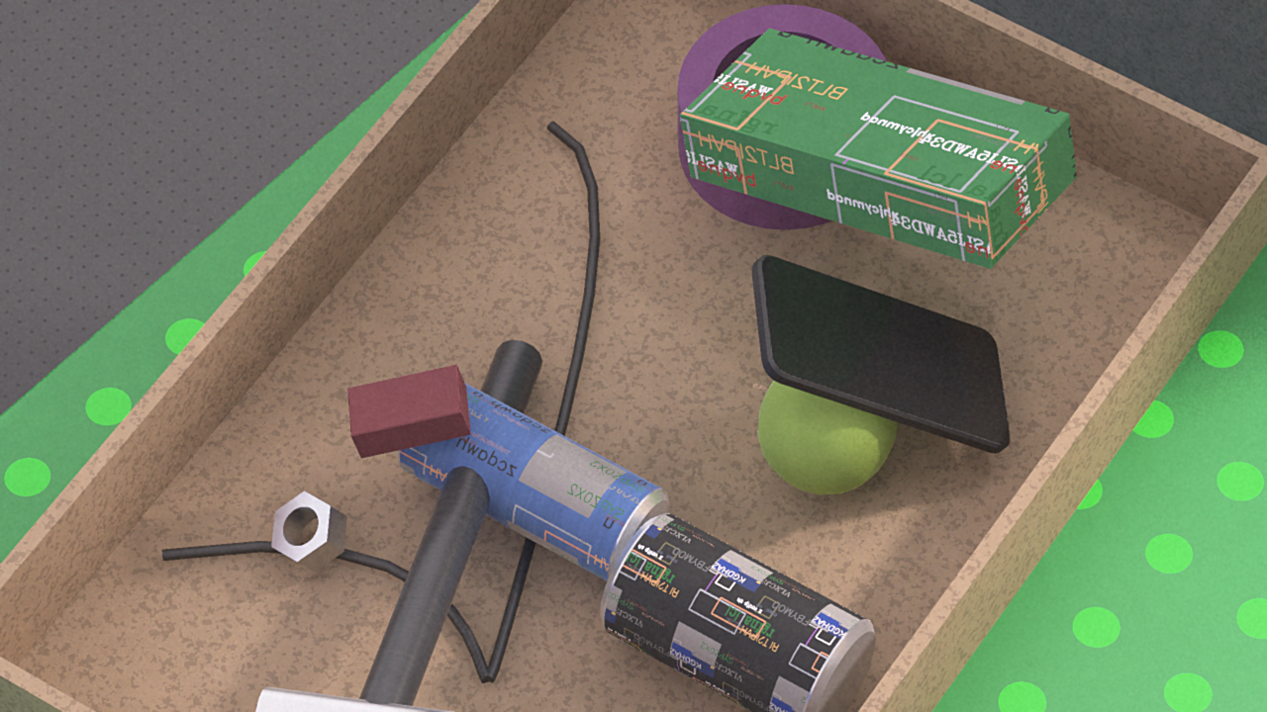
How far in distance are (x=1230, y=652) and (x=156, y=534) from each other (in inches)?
21.17

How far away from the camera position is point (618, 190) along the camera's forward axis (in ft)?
8.709

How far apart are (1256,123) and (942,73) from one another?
1.406ft

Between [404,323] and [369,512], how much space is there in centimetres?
11.7

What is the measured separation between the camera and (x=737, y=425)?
2.569 metres

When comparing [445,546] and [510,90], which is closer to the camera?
[445,546]

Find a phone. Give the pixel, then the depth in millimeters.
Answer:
(879, 354), 2506 millimeters

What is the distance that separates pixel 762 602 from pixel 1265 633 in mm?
260

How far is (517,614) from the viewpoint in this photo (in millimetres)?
2506

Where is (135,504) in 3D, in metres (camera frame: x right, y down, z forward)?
(-0.249, 0.074, 2.527)

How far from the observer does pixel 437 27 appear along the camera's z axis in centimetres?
377.4

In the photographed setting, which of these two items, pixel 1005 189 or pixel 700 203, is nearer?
pixel 1005 189

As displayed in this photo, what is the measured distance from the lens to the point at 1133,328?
260.0 centimetres

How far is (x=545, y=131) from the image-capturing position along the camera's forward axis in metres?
2.678

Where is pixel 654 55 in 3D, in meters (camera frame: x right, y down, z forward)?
(0.011, -0.161, 2.705)

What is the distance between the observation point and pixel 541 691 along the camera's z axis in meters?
2.480

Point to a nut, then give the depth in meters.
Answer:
(295,524), 2.520 meters

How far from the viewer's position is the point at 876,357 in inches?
98.55
